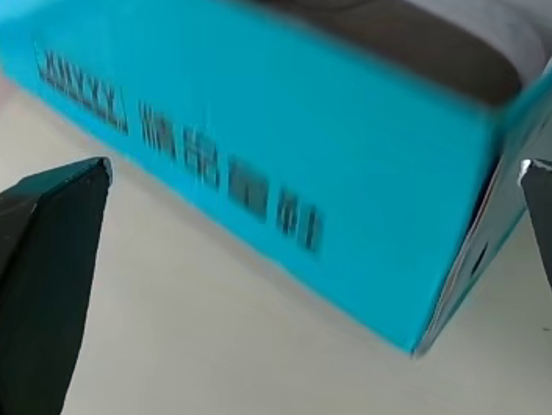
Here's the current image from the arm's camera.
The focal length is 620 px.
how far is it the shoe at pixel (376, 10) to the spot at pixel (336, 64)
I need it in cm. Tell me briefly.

Estimated: 10.0cm.

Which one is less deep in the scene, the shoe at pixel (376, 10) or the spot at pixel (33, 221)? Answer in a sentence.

That would be the spot at pixel (33, 221).

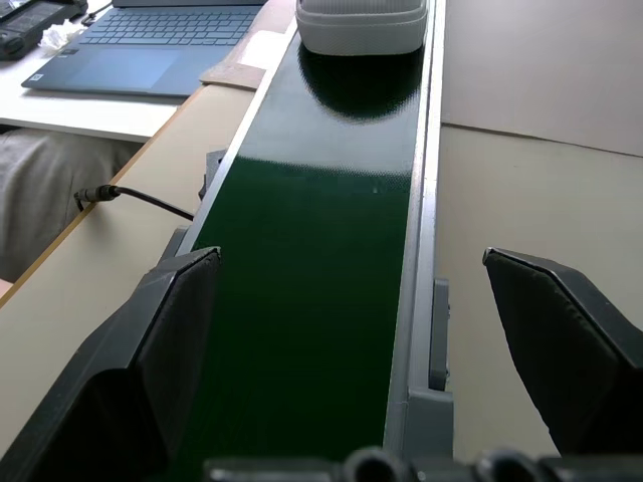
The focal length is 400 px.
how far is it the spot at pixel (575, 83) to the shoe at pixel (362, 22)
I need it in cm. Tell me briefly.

Estimated: 19.1cm.

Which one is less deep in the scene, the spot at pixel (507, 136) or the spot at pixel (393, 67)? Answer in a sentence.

That would be the spot at pixel (393, 67).

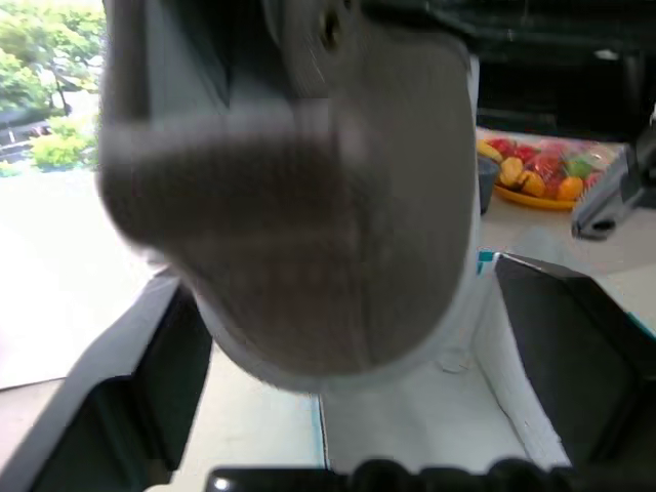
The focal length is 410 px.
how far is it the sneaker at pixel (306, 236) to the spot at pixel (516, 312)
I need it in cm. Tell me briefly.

Estimated: 5.9cm.

